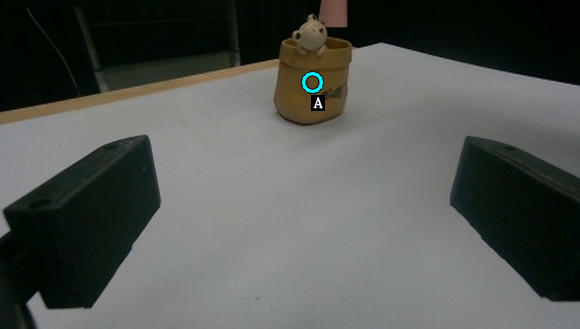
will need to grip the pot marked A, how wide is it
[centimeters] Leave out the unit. 7.5
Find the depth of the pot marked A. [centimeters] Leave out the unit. 30.3
